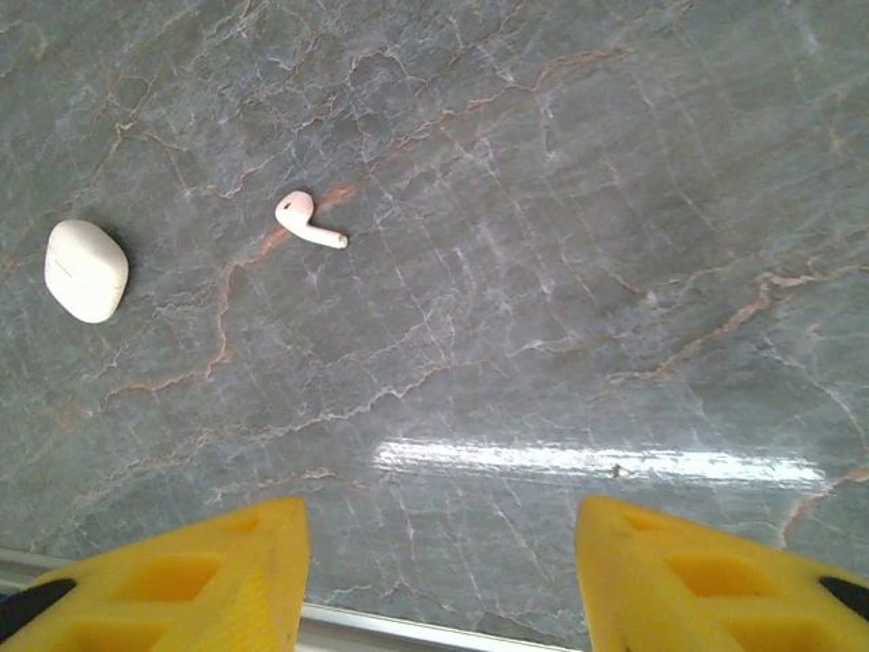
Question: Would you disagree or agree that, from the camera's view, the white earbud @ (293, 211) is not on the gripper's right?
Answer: Agree

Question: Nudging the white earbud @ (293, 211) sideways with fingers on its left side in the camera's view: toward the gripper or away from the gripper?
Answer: Toward the gripper

